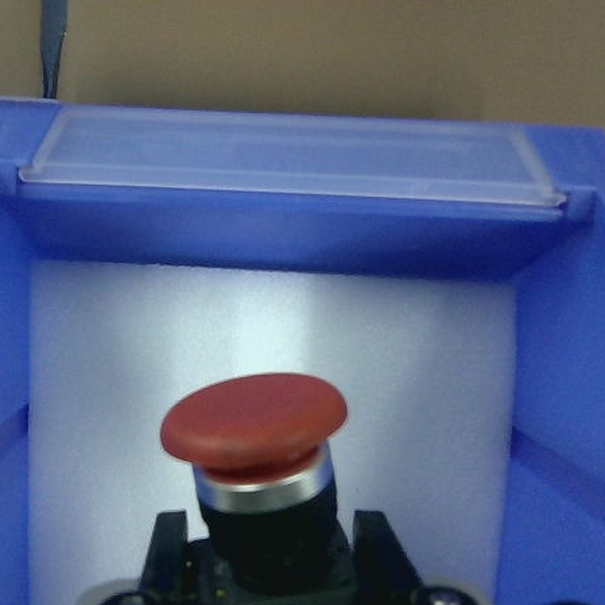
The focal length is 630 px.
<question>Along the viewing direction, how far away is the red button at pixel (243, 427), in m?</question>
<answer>0.130</answer>
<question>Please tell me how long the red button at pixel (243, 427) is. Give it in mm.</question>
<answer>41</answer>
